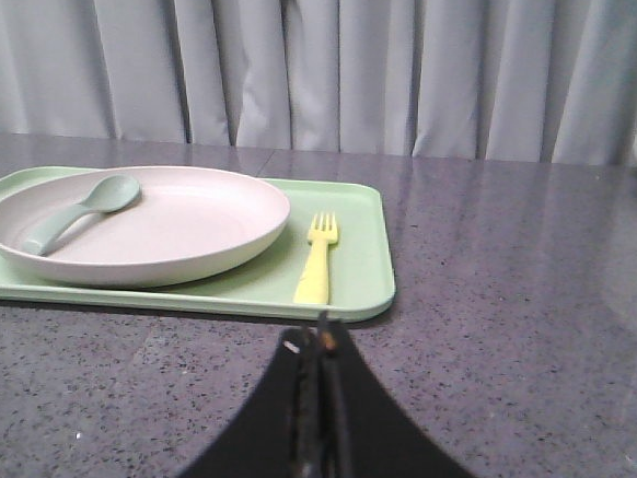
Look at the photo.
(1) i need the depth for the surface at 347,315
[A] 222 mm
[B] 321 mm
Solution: [B]
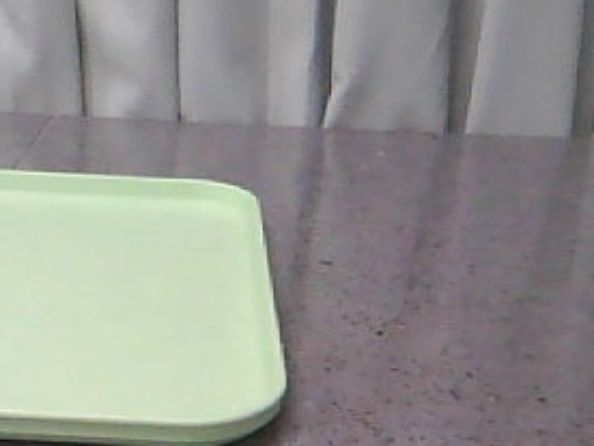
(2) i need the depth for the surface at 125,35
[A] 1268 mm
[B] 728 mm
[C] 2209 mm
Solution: [B]
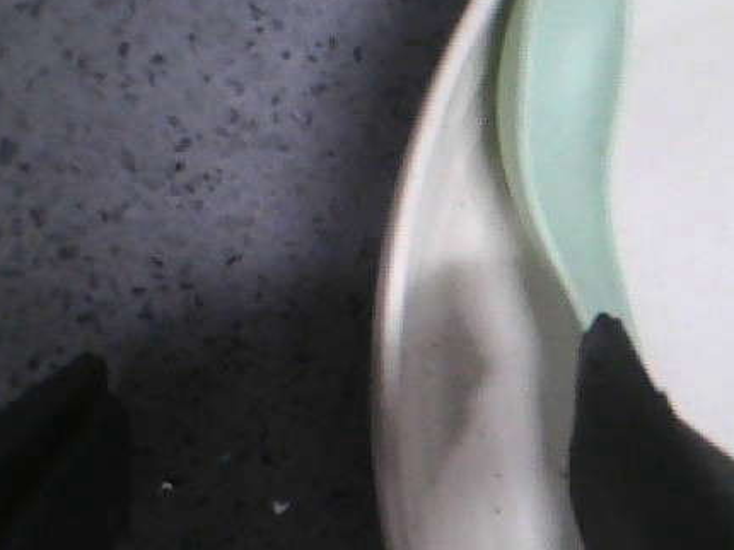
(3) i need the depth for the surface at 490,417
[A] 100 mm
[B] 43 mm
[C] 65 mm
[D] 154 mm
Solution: [D]
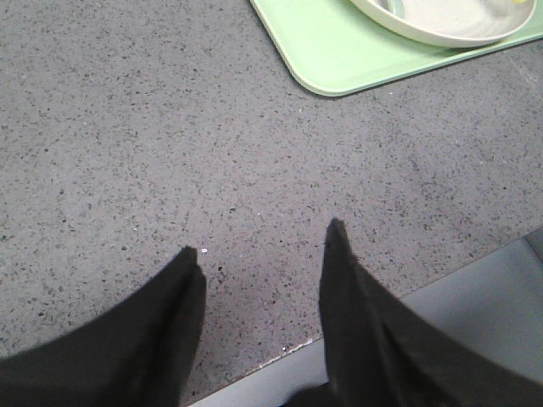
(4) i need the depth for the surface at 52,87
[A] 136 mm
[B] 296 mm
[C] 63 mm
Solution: [B]
